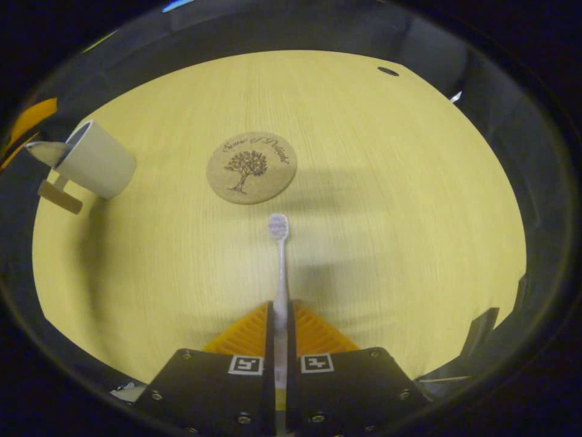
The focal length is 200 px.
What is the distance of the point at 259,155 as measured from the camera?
0.666 feet

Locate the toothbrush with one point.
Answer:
(279, 227)

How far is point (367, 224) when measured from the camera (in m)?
0.177

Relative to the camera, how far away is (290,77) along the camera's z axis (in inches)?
10.16

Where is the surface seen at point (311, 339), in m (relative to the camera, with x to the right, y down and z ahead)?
(0.013, 0.079, 0.093)

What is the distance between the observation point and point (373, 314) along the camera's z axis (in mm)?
150

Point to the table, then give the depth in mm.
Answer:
[376,182], 191 mm

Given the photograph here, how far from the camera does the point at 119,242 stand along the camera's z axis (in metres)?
0.171

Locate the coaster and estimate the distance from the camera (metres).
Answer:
(251, 167), 0.198 metres

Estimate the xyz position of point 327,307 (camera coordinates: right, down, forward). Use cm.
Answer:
(3.4, 8.8, 15.4)

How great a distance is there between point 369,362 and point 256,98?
340 mm

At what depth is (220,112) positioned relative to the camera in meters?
0.231

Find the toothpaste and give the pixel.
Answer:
(42, 150)

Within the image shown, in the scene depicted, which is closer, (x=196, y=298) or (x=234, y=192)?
(x=196, y=298)

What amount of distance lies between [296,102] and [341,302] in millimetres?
285

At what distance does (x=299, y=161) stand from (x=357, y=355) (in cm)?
19.6

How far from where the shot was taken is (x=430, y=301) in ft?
0.489

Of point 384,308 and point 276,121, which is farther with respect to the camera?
point 276,121

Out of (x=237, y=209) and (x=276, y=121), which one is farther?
(x=276, y=121)

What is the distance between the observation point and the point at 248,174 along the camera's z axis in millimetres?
195

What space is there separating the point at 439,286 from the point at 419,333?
2.42 inches

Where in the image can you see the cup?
(97, 161)
